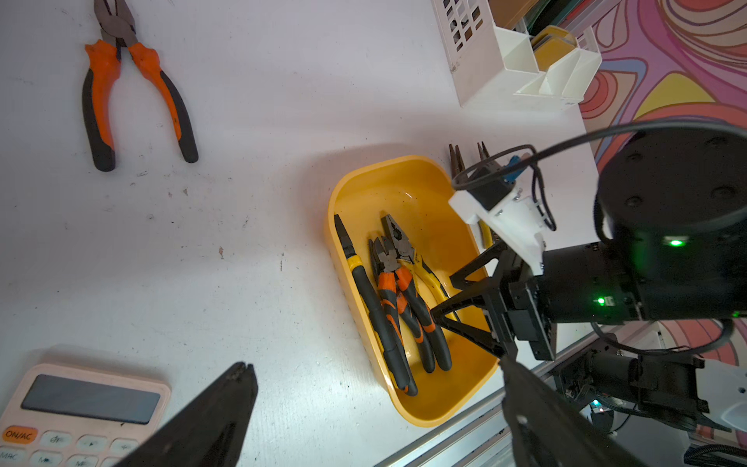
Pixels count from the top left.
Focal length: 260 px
Operator: How far forward of the tool tip is the long-nosed orange pliers at <118, 21>, along the tool axis? Roughly is fine.
Robot: Approx. 23 centimetres.
Operator: How far ahead, along the approach direction, is the shallow yellow plastic storage box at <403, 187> from the gripper fingers? Roughly is fine.
Robot: It's 27 centimetres.
Operator: What horizontal-and-vertical displacement aligns the gripper with the long-nosed orange pliers at <118, 21>? Roughly is fine.
Robot: The move is 23 centimetres to the left and 14 centimetres up.
Operator: Must the end effector translate rightward to align with the shallow yellow plastic storage box?
Robot: yes
